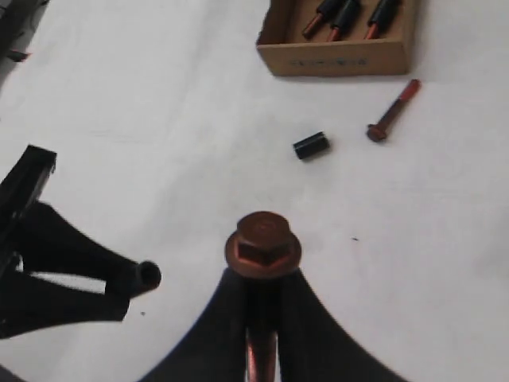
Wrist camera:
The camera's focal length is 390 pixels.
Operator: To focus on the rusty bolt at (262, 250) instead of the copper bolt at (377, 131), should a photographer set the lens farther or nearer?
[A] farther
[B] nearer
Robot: [B] nearer
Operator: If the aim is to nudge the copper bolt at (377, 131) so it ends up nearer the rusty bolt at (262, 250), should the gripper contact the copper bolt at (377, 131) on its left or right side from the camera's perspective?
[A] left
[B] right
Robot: [B] right
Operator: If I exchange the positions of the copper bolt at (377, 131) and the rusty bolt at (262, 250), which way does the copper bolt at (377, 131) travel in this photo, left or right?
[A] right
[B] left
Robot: [B] left
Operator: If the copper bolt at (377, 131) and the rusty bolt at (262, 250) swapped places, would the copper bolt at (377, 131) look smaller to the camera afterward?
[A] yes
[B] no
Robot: [B] no
